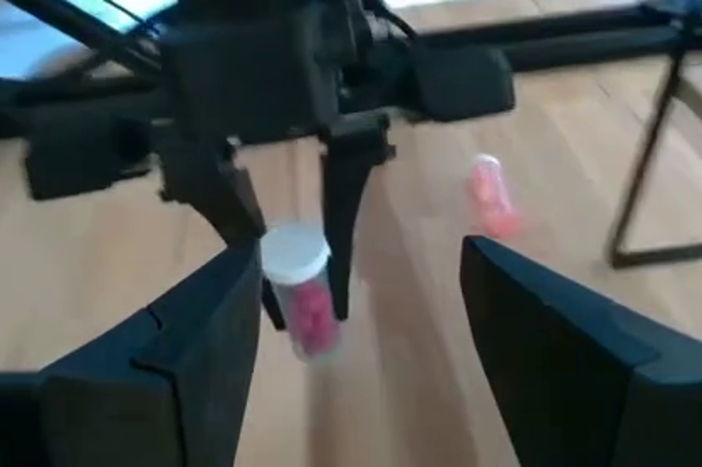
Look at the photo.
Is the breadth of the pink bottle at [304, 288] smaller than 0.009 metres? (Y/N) N
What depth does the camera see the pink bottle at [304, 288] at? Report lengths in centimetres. 19.5 centimetres
